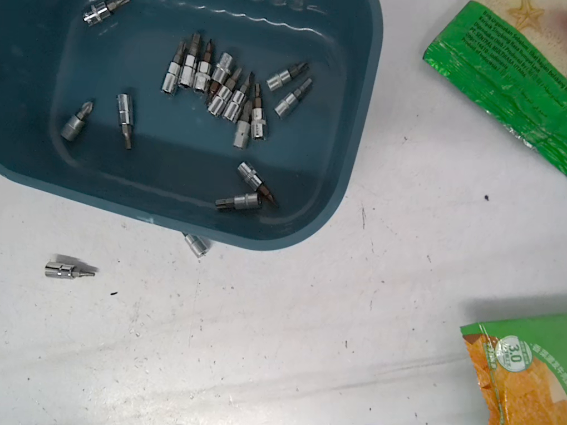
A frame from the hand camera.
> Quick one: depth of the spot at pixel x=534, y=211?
Around 25.9 centimetres.
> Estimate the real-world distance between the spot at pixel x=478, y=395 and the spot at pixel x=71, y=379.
Estimated: 30.5 centimetres.
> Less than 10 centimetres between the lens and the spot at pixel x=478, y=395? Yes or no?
no
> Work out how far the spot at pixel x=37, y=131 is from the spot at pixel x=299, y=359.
Estimated: 25.6 centimetres.
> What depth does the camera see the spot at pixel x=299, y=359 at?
It's roughly 26.9 centimetres from the lens.
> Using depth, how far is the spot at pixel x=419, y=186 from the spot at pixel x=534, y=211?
roughly 7.7 centimetres
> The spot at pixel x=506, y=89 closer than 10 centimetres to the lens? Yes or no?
no
